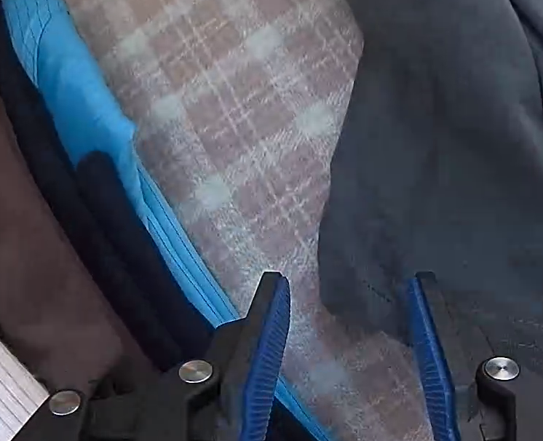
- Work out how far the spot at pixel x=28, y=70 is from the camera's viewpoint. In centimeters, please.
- About 15.2 centimeters from the camera.
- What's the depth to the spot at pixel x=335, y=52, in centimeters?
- 14.8 centimeters, roughly.
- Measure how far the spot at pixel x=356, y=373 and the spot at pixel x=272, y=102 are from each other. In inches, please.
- They're about 3.8 inches apart.
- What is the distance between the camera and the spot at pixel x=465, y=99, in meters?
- I'd estimate 0.118 meters.
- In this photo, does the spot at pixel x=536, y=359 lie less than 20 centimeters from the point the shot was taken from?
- Yes
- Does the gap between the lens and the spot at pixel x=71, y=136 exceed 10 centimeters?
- Yes
